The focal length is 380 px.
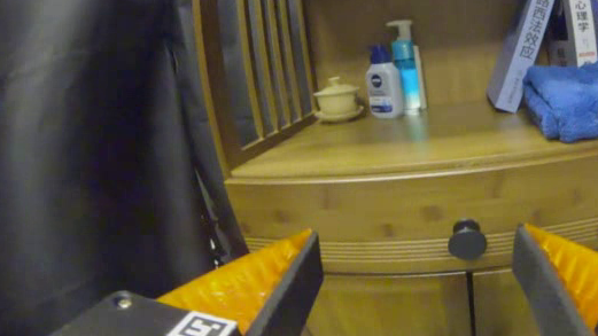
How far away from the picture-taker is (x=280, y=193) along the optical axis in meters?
0.411

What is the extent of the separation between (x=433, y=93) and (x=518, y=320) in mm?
473

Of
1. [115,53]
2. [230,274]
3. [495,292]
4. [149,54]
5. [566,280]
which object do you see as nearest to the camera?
[566,280]

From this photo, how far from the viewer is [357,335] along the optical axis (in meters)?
0.482

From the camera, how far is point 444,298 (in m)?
0.402

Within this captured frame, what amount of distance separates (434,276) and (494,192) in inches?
5.45

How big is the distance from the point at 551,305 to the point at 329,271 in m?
0.363

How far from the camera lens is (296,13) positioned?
65.2cm

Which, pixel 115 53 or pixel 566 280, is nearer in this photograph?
pixel 566 280

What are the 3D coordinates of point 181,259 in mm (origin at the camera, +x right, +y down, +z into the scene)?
(-298, 262, 870)

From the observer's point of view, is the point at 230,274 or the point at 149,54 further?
the point at 149,54

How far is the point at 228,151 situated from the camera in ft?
1.464

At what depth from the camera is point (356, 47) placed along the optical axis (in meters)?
0.665

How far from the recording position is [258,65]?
1.788ft

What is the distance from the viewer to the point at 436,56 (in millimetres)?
617

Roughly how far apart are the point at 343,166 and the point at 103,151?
514mm

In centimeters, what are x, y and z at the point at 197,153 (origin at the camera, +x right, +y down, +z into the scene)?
(-24.1, -3.0, 87.4)
